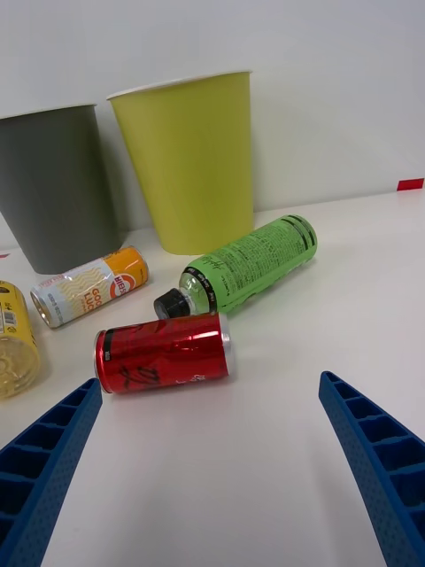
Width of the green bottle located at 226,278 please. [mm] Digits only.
57
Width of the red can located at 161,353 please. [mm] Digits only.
51
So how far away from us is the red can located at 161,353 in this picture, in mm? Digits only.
258
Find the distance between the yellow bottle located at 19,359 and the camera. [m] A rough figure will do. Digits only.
0.30
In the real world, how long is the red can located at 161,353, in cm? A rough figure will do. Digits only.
10
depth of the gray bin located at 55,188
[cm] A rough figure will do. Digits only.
49
